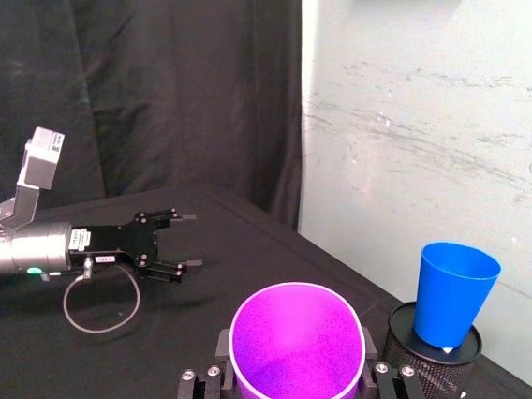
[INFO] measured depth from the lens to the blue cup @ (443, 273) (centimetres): 29.4
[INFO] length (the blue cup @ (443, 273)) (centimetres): 9.5
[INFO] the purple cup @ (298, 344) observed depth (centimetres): 17.1
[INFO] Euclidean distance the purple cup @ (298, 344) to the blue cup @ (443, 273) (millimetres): 178
